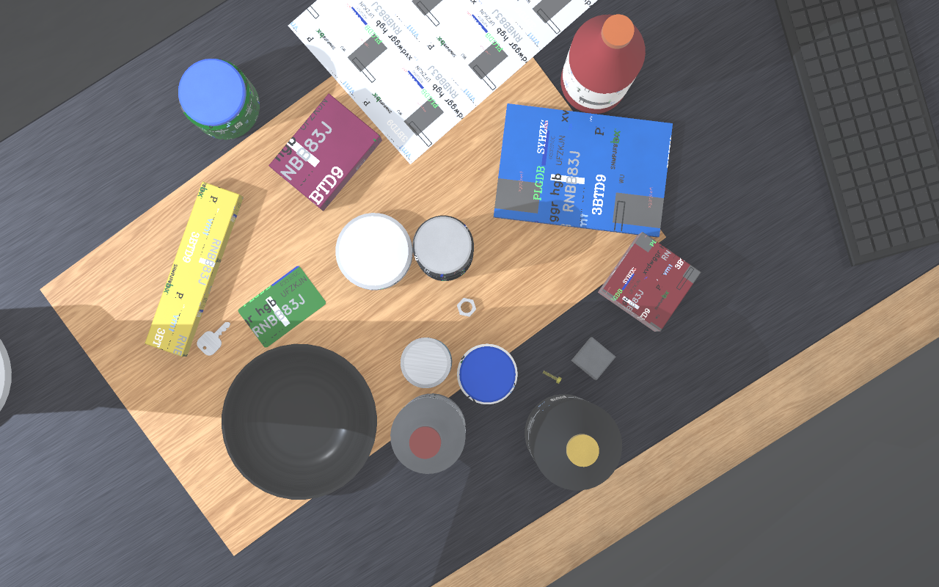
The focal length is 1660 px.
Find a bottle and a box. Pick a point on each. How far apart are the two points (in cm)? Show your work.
Bottle: at (428, 434), depth: about 156.4 cm
Box: at (326, 152), depth: about 182.9 cm
Offset in the image plane: about 31.2 cm
Depth offset = 182.9 - 156.4 = 26.5 cm
Straight-line distance = sqrt(offset in the image plane^2 + depth offset^2) = sqrt(31.2^2 + 26.5^2) = 40.9 cm
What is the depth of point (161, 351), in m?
1.87
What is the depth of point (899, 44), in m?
1.86
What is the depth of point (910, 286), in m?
2.66
